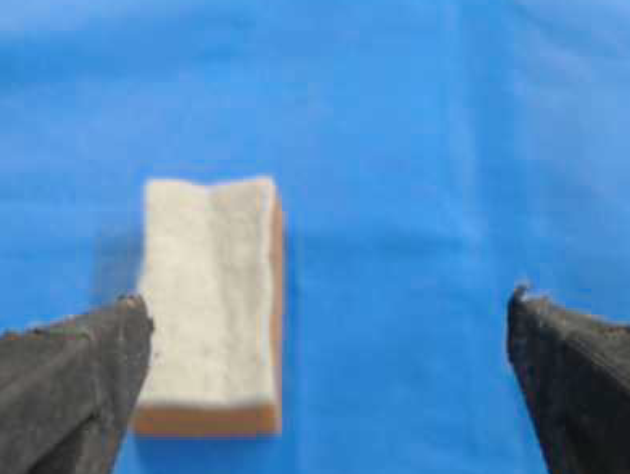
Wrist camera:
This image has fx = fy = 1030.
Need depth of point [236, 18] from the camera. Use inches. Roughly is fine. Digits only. 21
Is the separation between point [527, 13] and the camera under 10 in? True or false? False
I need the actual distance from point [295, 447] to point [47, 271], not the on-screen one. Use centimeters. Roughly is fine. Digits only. 13
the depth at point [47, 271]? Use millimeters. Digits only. 438
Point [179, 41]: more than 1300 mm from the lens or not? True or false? False
